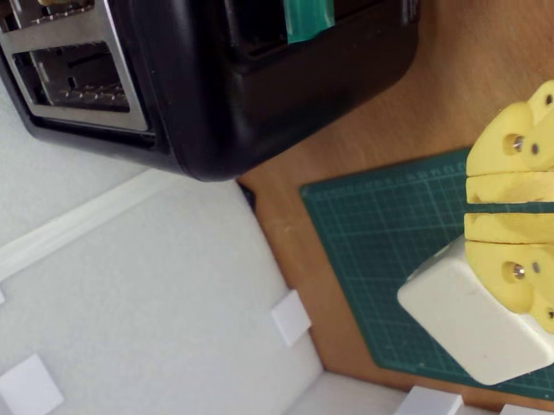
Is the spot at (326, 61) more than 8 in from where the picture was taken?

Yes.

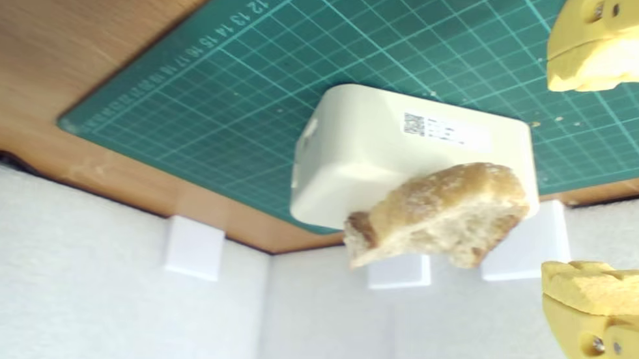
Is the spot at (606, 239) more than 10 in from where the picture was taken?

Yes.

